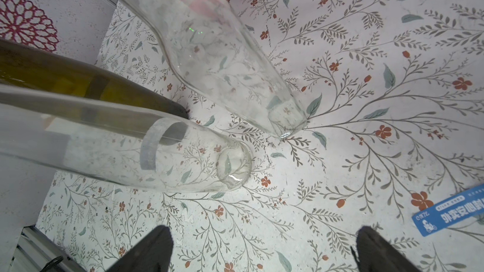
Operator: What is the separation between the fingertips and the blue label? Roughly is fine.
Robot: 0.22 m
